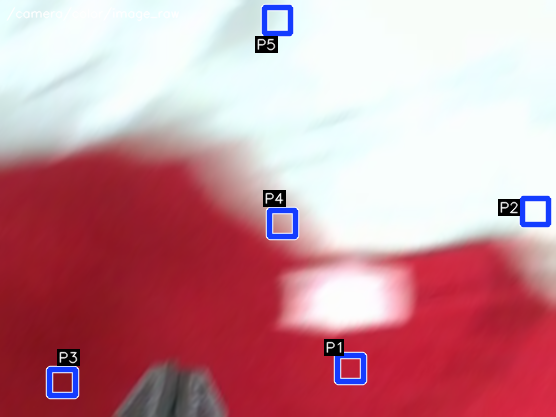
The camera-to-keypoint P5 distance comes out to eleven inches.
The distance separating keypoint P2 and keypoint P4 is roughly five inches.
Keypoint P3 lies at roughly nine inches from the camera.
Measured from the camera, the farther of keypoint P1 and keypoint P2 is keypoint P2.
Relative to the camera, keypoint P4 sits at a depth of eleven inches.
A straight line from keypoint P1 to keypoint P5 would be five inches long.
